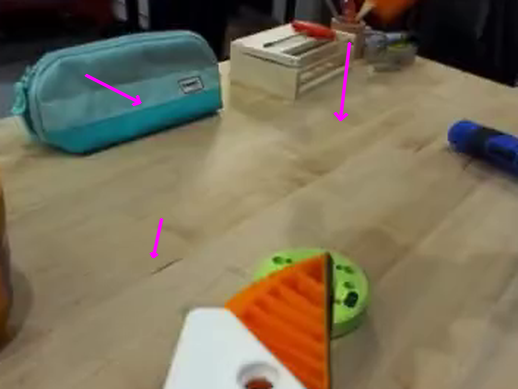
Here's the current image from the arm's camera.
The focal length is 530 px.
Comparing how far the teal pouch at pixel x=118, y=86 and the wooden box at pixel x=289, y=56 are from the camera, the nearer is the teal pouch.
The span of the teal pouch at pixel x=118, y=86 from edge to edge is 10.3 cm.
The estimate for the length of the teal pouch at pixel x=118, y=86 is 22.8 cm.
